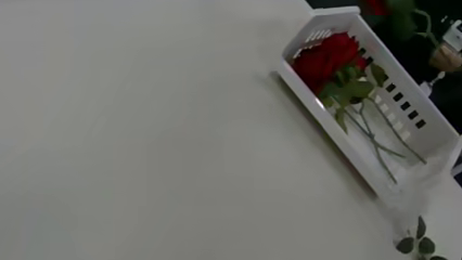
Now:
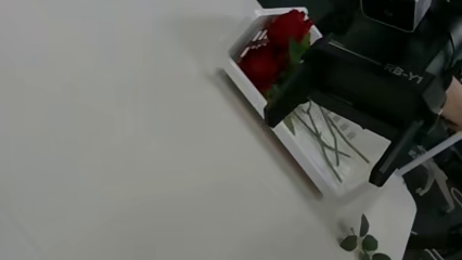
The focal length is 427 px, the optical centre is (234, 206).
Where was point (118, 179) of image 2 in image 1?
[180, 181]
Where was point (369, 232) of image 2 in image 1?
[426, 234]
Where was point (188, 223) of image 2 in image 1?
[247, 224]
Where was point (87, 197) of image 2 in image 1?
[152, 198]
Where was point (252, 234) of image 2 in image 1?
[308, 235]
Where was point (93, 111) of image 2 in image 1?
[155, 115]
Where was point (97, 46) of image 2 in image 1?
[156, 52]
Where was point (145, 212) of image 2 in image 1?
[206, 213]
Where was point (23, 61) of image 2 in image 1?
[91, 69]
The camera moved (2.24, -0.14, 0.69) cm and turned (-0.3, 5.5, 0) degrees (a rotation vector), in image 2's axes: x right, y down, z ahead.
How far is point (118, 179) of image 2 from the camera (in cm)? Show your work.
Same point in image 1: (180, 181)
Lens distortion: small
Without the rotation = (180, 181) rotated by (0.3, -5.5, 0) degrees = (138, 178)
Disparity in x = 138 − 118 = 20 px
Pixels from centre = 138 − 234 = -96 px
Depth = (focal length × move right − pixels from centre × move ahead) / disparity = (427 × 2.24 − (-96) × 0.69) / 20 = (956.48 − (-66.24)) / 20 = 1022.72 / 20 = 51.1 cm
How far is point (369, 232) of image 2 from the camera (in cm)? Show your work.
Same point in image 1: (426, 234)
Lens distortion: small
Without the rotation = (426, 234) rotated by (0.3, -5.5, 0) degrees = (379, 231)
Disparity in x = 379 − 369 = 10 px
Pixels from centre = 379 − 234 = 145 px
Depth = (focal length × move right − pixels from centre × move ahead) / disparity = (427 × 2.24 − 145 × 0.69) / 10 = (956.48 − 100.05) / 10 = 856.43 / 10 = 85.6 cm
